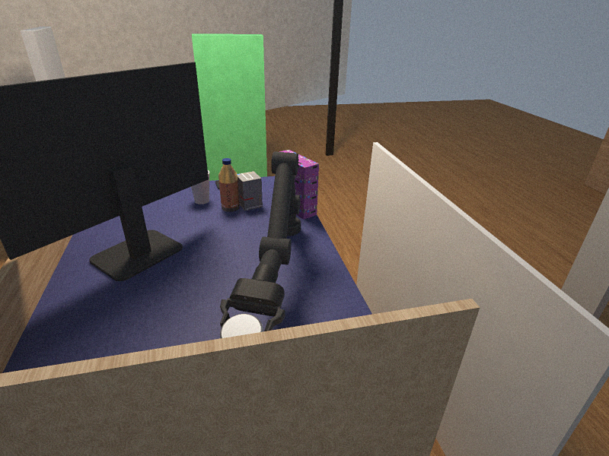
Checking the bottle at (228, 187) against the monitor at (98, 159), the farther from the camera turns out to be the bottle.
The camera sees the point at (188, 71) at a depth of 1.08m.
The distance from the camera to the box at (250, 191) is 1.37m.
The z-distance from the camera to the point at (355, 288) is 1.04m.
